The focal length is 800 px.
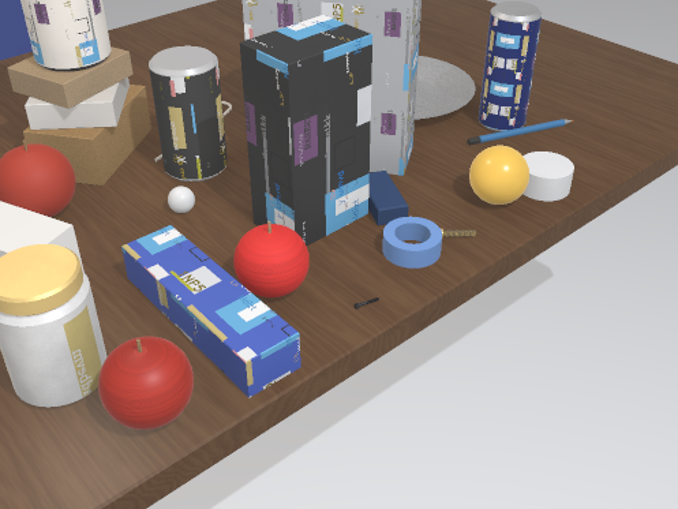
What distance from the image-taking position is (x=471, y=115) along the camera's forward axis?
92.7 cm

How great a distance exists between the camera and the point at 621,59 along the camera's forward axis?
105.3 cm

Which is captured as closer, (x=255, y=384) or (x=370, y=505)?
(x=255, y=384)

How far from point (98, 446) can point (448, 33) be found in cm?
80.0

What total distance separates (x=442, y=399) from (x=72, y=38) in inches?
37.44

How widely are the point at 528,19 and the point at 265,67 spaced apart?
12.79 inches

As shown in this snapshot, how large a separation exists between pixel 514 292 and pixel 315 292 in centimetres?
109.1

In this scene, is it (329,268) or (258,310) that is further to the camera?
(329,268)

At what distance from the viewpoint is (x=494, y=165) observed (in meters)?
0.741

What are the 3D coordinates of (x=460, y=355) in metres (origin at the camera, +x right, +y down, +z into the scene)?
(0.233, 0.194, 1.539)

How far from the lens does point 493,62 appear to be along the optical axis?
2.788ft

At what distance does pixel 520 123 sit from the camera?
889 millimetres

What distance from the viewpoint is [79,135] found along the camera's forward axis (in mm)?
777

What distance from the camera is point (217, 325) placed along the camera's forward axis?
0.585m

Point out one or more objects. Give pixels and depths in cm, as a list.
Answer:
- box (213,310): 59.8 cm
- ball (180,199): 74.9 cm
- pen (517,131): 88.3 cm
- can (509,64): 84.1 cm

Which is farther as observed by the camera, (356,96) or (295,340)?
(356,96)

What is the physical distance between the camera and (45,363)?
21.16 inches

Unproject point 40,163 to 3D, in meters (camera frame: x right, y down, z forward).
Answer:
(-0.271, -0.083, 0.720)
